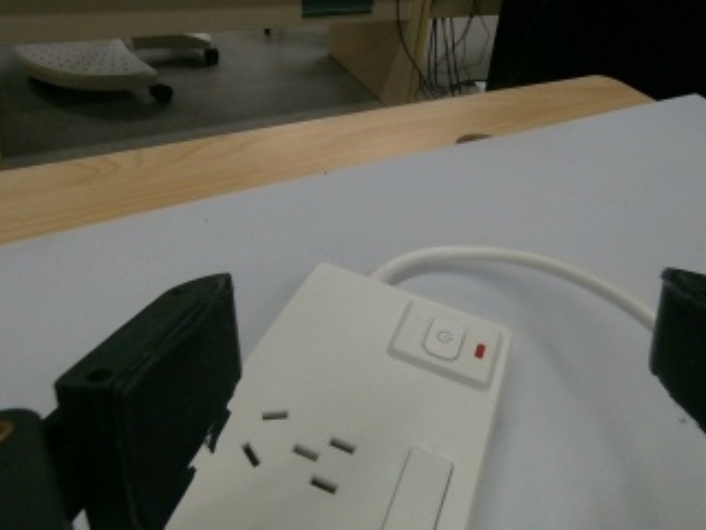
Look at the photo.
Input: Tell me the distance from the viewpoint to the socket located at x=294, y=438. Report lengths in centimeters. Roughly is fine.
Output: 15
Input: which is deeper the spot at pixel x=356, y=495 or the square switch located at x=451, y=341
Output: square switch located at x=451, y=341
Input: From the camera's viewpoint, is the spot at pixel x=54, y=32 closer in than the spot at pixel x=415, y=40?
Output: yep
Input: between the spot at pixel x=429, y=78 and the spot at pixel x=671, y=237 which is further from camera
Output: spot at pixel x=429, y=78
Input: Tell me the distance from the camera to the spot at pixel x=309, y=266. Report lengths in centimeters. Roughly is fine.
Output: 23
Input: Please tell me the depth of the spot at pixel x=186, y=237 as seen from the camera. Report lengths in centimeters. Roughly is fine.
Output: 24
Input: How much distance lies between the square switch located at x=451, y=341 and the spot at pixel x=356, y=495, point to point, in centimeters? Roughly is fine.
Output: 6
